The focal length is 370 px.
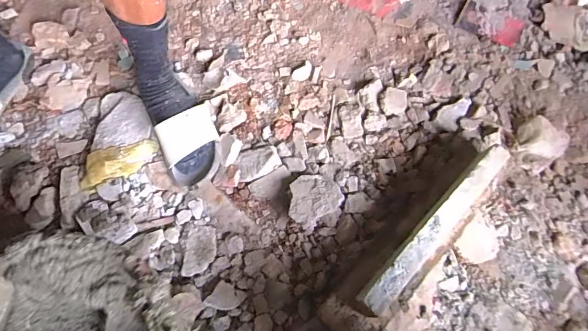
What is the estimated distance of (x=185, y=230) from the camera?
660 millimetres

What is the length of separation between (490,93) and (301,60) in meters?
0.429

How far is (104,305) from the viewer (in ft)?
1.478

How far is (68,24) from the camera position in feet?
2.777

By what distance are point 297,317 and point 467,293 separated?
29.6 centimetres

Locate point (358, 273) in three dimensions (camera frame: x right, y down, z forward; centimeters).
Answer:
(10.9, 18.2, 61.1)

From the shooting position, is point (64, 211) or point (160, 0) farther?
point (64, 211)

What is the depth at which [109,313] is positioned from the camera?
0.452 metres

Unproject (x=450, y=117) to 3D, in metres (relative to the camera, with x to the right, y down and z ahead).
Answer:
(0.328, -0.100, 0.775)

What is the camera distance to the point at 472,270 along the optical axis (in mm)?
652

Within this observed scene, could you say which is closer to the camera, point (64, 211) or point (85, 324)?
point (85, 324)

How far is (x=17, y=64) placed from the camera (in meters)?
0.770

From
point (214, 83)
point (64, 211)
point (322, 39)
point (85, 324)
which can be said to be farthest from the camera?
point (322, 39)

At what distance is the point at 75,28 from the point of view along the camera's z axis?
2.771ft

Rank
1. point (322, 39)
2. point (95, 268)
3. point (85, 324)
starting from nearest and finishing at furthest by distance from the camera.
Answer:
1. point (95, 268)
2. point (85, 324)
3. point (322, 39)

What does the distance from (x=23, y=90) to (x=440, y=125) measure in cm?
88.5

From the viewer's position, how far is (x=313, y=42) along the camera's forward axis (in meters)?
0.858

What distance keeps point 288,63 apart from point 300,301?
19.85 inches

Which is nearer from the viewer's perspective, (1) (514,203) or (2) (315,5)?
(1) (514,203)

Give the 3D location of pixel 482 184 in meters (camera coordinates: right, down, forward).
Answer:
(0.325, 0.034, 0.637)

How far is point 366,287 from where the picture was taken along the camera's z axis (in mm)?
544

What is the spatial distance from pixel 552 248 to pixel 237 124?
0.641 m

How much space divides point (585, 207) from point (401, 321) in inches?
18.14
